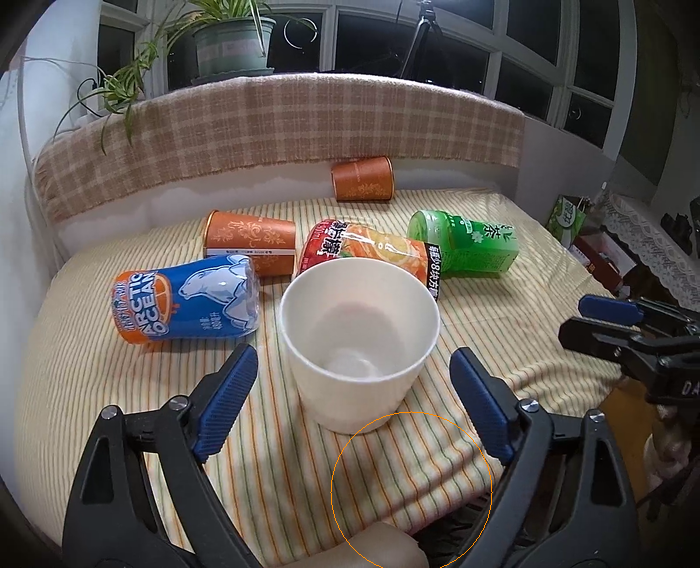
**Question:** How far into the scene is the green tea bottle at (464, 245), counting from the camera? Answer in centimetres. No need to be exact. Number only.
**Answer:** 25

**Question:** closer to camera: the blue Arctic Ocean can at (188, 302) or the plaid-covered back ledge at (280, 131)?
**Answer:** blue Arctic Ocean can

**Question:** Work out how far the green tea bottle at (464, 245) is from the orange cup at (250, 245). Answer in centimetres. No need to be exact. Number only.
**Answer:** 20

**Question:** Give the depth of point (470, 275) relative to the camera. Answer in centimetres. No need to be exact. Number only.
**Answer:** 29

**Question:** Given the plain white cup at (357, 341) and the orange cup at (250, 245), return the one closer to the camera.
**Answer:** plain white cup

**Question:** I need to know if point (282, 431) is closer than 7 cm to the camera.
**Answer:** no

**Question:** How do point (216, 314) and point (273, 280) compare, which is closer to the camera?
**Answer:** point (216, 314)

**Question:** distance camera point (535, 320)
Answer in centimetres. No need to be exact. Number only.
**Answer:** 24

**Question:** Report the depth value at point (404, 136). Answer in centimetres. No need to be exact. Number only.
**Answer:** 38

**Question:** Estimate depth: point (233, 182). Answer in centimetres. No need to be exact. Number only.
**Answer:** 36

